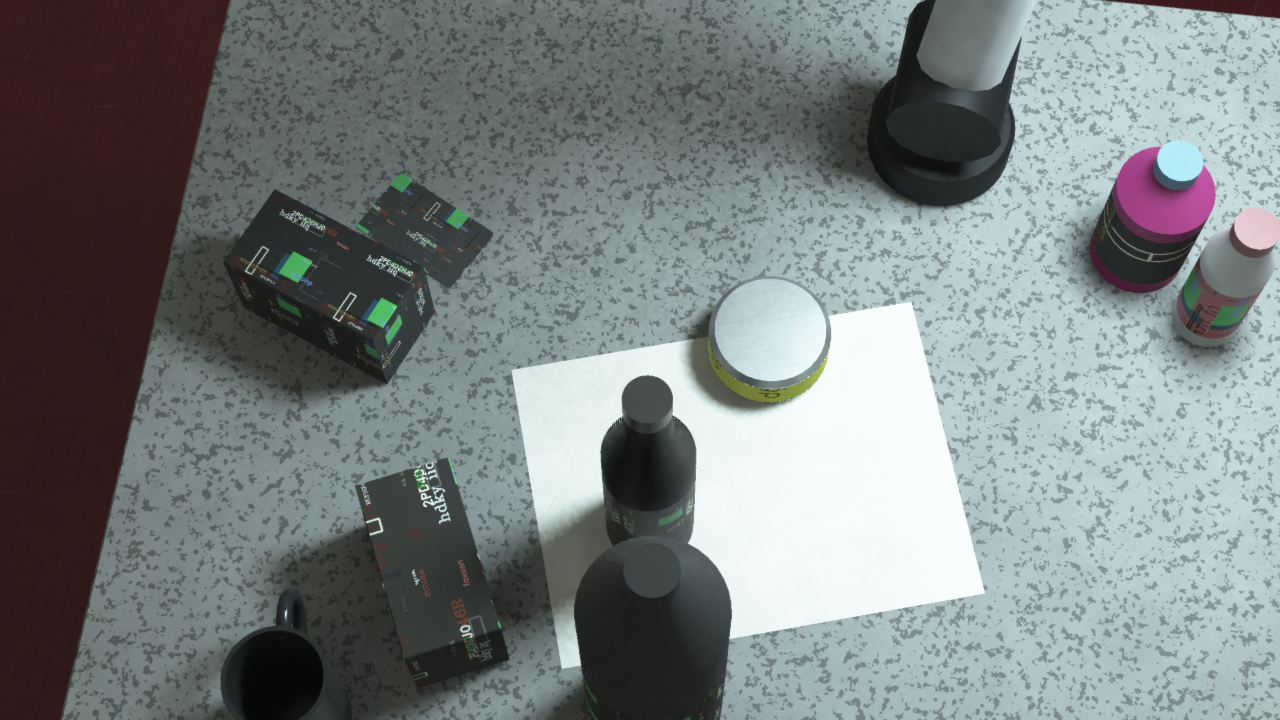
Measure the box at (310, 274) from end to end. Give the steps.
Physical span ≈ 14.0 cm
Endpoints: (241, 237), (420, 333)
Span in pixels = sqrt((420 - 241)^2 + (333 - 237)^2) = 203 px
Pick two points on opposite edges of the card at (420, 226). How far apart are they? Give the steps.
Physical span ≈ 8.4 cm
Endpoints: (379, 199), (471, 260)
Span in pixels = sqrt((471 - 379)^2 + (260 - 199)^2) = 110 px
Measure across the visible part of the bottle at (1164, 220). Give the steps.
Physical span ≈ 6.5 cm
Endpoints: (1110, 194), (1197, 237)
Span in pixels = sqrt((1197 - 1110)^2 + (237 - 194)^2) = 97 px
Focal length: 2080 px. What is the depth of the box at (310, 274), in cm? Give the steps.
Depth = focal length * physical span / span in pixels = 2080 * 14.0 / 203 = 143.4 cm
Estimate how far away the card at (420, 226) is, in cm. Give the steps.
Depth = focal length * physical span / span in pixels = 2080 * 8.4 / 110 = 158.8 cm
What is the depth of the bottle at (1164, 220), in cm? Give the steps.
Depth = focal length * physical span / span in pixels = 2080 * 6.5 / 97 = 139.4 cm
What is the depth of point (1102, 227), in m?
1.453
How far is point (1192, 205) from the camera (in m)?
1.386
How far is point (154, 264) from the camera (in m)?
2.400
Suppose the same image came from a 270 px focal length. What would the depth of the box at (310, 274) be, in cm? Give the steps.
Depth = focal length * physical span / span in pixels = 270 * 14.0 / 203 = 18.6 cm
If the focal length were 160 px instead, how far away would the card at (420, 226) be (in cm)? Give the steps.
Depth = focal length * physical span / span in pixels = 160 * 8.4 / 110 = 12.2 cm
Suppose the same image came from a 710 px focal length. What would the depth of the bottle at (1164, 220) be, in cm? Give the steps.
Depth = focal length * physical span / span in pixels = 710 * 6.5 / 97 = 47.6 cm
